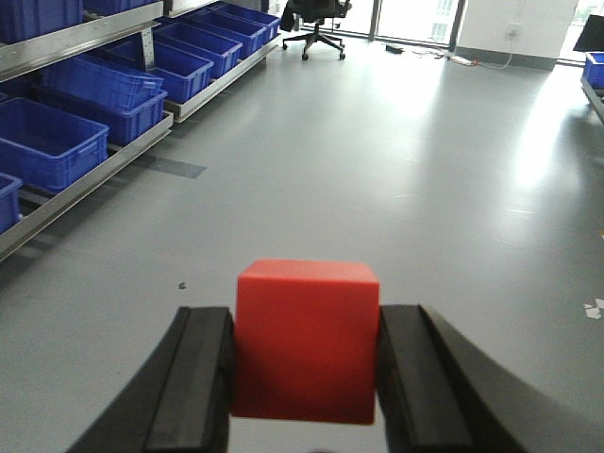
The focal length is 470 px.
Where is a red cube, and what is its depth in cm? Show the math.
Location: (307, 316)
Edges: (301, 419), (310, 262)
Size in pixels = √((310 - 301)² + (419 - 262)²) = 157 px
True size ≈ 3.8 cm
Depth = focal length × true size / size in pixels = 470 × 3.8 / 157 = 11.4 cm
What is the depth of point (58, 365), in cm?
134.7
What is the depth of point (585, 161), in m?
2.618
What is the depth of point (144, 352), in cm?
138.9
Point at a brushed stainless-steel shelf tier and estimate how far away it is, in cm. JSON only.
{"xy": [32, 54], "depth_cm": 144.7}
